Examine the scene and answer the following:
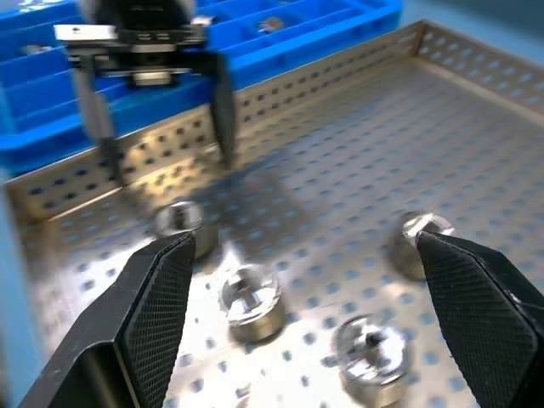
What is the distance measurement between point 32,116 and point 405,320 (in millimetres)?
301

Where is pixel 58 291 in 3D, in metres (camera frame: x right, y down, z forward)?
(-0.123, 0.051, 0.196)

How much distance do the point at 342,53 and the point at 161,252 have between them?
0.969ft

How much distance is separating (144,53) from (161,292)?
16.5 centimetres

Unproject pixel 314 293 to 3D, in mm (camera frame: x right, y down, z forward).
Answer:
(27, 53, 198)

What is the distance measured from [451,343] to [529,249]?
0.573ft

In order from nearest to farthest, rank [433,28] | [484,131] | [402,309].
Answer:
[402,309] < [484,131] < [433,28]

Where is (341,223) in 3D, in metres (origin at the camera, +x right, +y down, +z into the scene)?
(0.050, 0.013, 0.229)

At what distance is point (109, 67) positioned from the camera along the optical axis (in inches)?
7.50

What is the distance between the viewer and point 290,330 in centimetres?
18.5

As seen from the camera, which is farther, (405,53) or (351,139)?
(405,53)

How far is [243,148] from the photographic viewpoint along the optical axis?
0.280 m

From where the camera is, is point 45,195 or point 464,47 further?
point 464,47

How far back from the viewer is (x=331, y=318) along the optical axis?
7.41 inches

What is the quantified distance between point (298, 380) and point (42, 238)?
0.610 ft

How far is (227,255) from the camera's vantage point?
0.216m

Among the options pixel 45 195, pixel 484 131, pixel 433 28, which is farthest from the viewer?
pixel 433 28

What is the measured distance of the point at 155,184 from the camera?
25.7 centimetres

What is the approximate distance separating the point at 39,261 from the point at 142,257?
17.4 cm

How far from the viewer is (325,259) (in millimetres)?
212

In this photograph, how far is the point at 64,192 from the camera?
0.234 m

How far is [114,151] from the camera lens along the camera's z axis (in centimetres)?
19.5
